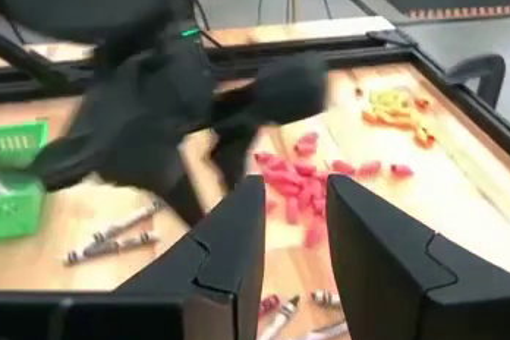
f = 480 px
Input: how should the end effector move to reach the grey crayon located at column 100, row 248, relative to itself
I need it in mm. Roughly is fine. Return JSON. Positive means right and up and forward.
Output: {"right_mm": -142, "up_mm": -196, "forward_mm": 240}
